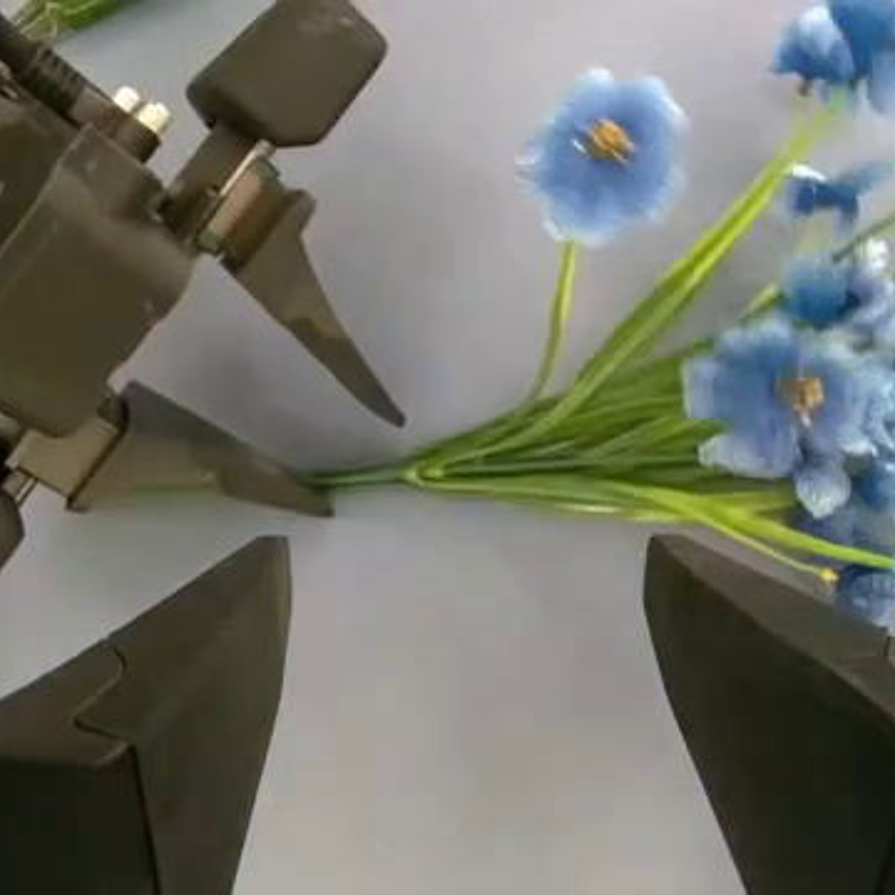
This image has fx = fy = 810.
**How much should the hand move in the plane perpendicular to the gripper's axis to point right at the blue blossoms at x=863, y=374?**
right: 3.8 inches / up: 0.1 inches

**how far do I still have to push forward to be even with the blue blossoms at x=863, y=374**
around 3.6 inches

